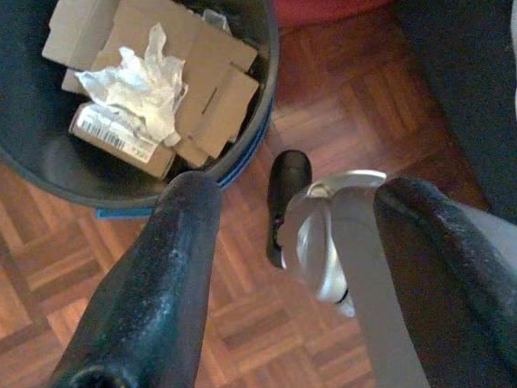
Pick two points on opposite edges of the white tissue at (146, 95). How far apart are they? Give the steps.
True span ~ 13.5 cm
Edges: (119, 51), (175, 143)
Apparent span = sqrt((175 - 119)**2 + (143 - 51)**2) = 108 px
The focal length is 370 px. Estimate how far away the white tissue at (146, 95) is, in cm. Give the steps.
Distance from the camera = focal length * true span / apparent span = 370 * 13.5 / 108 = 46.2 cm
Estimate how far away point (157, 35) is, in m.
0.472
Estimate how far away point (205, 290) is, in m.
0.077
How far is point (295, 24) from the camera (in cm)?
60.8
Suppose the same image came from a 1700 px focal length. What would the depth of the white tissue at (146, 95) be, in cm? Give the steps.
Distance from the camera = focal length * true span / apparent span = 1700 * 13.5 / 108 = 212.5 cm
